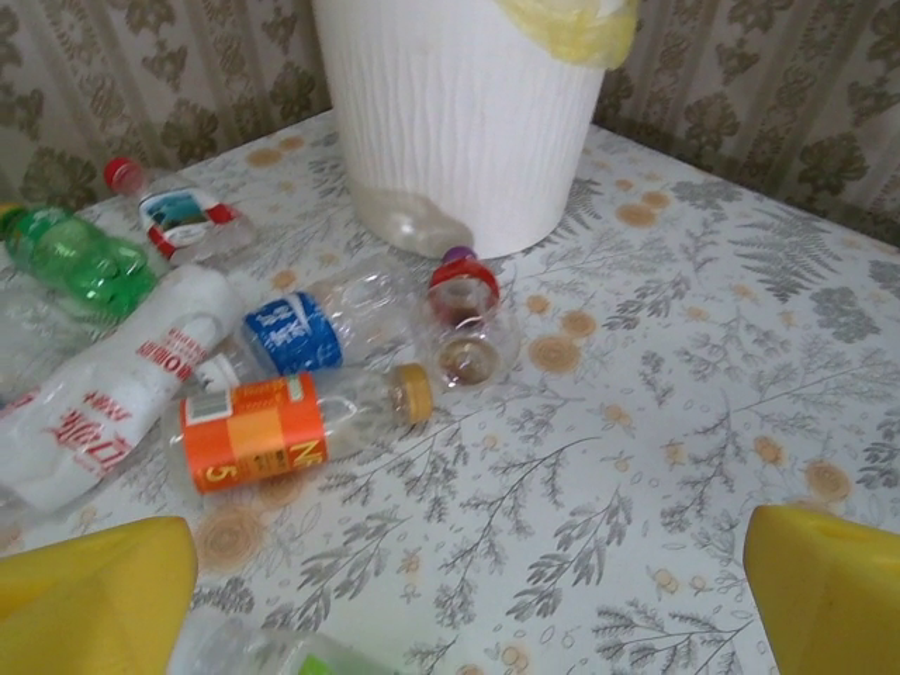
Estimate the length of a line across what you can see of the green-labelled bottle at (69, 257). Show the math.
Actual span: about 5.8 cm
Endpoints: (52, 287), (91, 223)
Span in the image = sqrt((91 - 52)^2 + (287 - 223)^2) = 75 px
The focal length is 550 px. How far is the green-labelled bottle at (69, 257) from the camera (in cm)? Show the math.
Distance from the camera = focal length * actual span / span in the image = 550 * 5.8 / 75 = 42.5 cm
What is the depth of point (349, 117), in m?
0.44
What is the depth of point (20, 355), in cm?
41.1
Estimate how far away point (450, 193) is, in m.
0.44
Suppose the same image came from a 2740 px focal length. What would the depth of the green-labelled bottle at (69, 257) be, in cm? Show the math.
Distance from the camera = focal length * actual span / span in the image = 2740 * 5.8 / 75 = 211.9 cm
